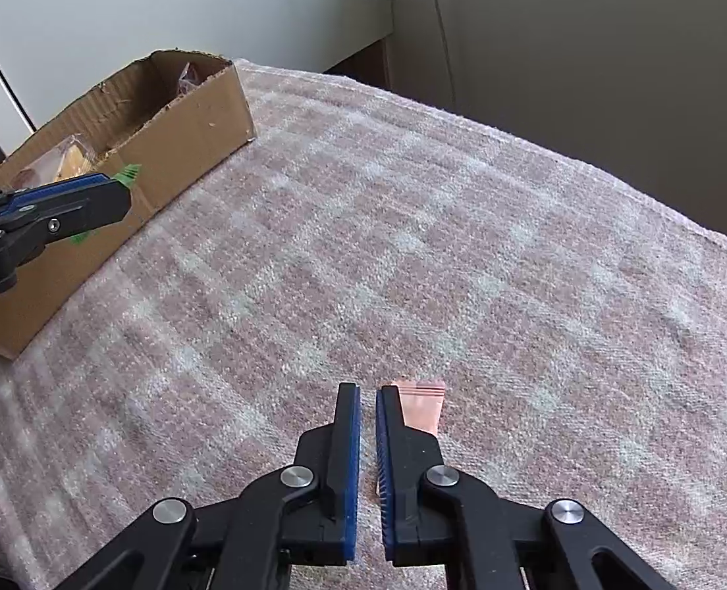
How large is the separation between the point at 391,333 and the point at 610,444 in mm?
111

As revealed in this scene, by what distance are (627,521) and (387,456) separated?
12.0 cm

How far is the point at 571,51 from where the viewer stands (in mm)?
469

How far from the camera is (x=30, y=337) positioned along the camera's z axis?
20.2cm

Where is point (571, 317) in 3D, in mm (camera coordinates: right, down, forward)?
(98, 11, 174)

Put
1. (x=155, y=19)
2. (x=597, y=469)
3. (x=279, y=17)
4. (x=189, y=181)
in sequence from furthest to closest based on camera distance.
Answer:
(x=279, y=17) → (x=155, y=19) → (x=189, y=181) → (x=597, y=469)

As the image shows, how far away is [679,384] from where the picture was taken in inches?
5.74

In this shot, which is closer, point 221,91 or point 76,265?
point 76,265

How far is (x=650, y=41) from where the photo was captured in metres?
0.368

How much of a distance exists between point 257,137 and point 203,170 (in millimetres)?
51

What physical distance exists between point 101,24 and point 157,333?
0.361m

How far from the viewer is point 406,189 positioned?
0.760 ft

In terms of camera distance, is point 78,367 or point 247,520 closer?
point 247,520

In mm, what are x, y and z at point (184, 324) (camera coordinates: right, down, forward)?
(-94, 16, 199)

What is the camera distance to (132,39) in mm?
331

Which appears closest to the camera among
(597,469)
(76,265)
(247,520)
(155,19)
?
(247,520)

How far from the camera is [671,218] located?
0.198 meters

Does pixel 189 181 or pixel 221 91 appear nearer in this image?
pixel 221 91

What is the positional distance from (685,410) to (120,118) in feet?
1.588

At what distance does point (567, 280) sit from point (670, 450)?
0.323 ft

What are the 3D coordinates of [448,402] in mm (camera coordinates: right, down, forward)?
(35, 45, 162)

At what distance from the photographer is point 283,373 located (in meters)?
0.178

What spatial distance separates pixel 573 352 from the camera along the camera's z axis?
16.5 centimetres
